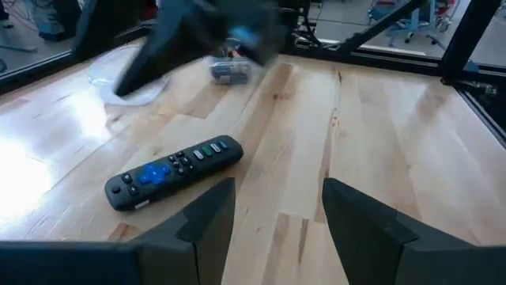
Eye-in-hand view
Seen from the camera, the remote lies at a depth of 25.3 centimeters.
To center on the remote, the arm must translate left.
